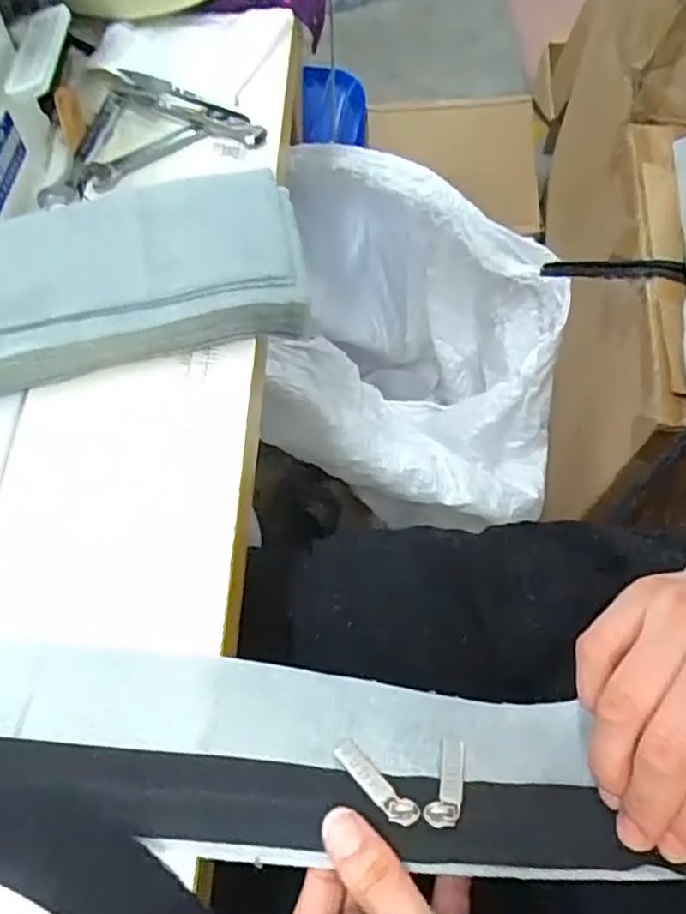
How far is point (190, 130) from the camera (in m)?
0.435
